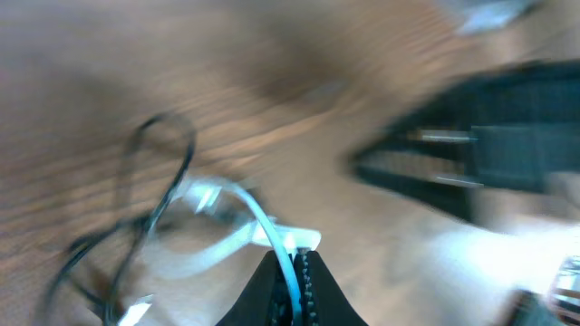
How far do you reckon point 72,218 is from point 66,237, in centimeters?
1.6 cm
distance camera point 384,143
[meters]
0.168 m
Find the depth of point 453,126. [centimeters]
14.2 cm
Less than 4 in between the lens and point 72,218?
no
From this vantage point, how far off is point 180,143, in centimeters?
30.2 cm
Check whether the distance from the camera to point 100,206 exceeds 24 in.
no
